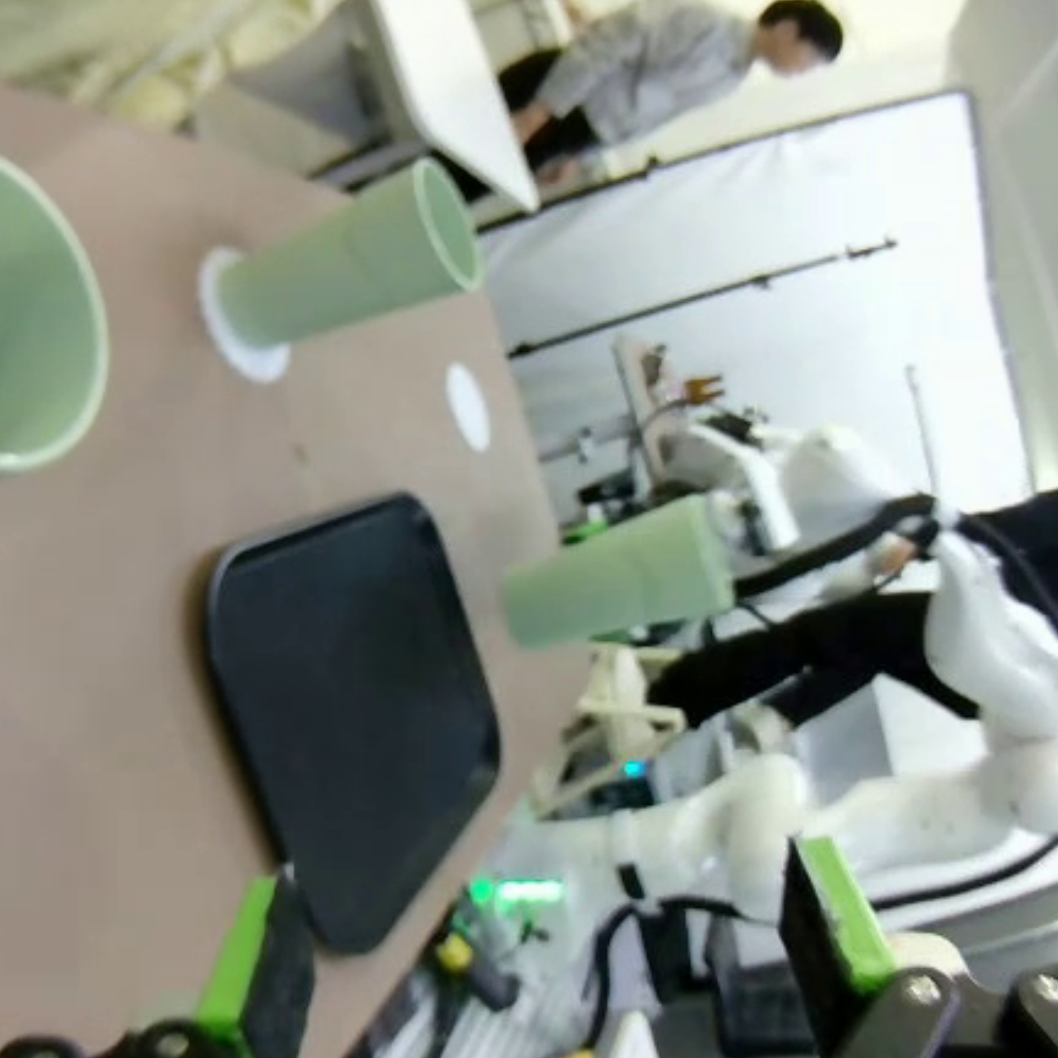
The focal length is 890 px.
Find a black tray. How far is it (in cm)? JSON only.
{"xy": [336, 633], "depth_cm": 60.7}
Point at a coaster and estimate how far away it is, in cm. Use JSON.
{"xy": [260, 363], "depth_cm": 59.4}
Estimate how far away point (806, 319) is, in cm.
263.5
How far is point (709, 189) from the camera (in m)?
2.556
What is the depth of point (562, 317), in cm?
281.0
